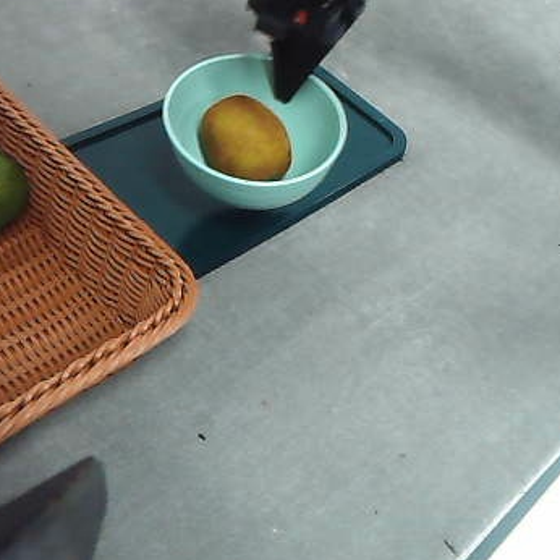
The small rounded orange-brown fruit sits 52.6 centimetres from the camera.
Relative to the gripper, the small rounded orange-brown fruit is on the left.
